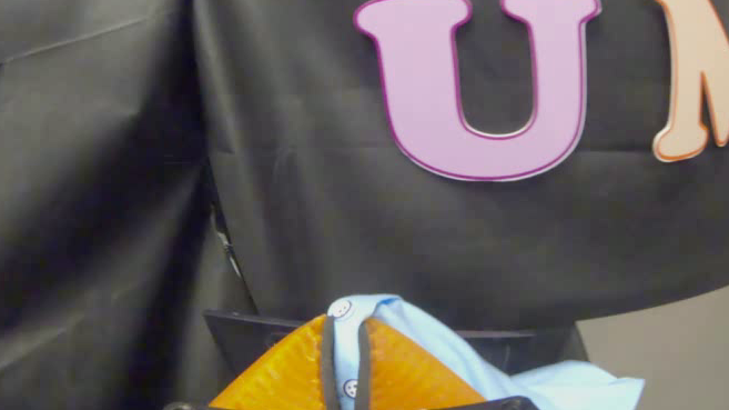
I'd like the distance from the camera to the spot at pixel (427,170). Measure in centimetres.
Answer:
approximately 47cm
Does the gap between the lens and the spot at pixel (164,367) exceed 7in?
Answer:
yes
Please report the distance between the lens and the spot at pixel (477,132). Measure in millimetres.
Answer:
approximately 426mm
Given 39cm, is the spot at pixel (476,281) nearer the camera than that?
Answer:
no
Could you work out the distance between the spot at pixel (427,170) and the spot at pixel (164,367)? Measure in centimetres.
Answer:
approximately 50cm
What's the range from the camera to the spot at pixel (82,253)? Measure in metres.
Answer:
approximately 0.32m
